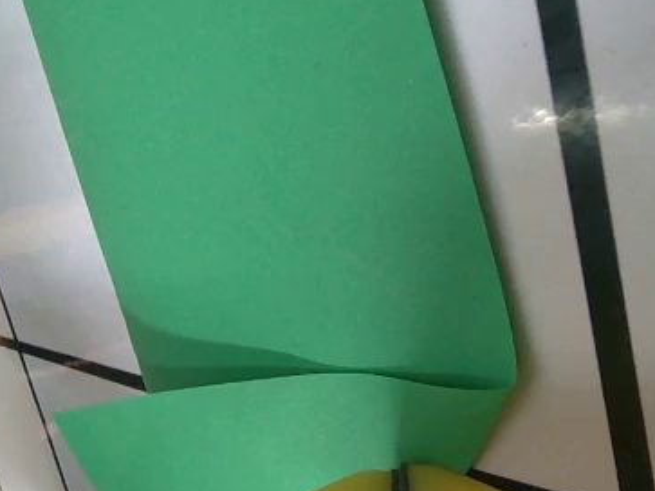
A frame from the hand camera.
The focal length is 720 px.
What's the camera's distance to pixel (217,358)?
About 12.4 centimetres from the camera.

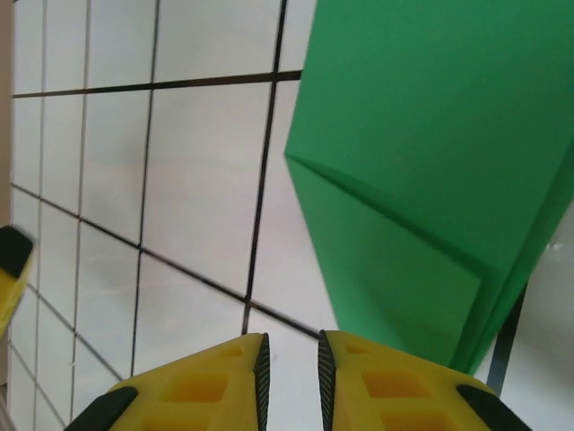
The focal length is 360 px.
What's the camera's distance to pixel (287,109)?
About 14.5 centimetres from the camera.

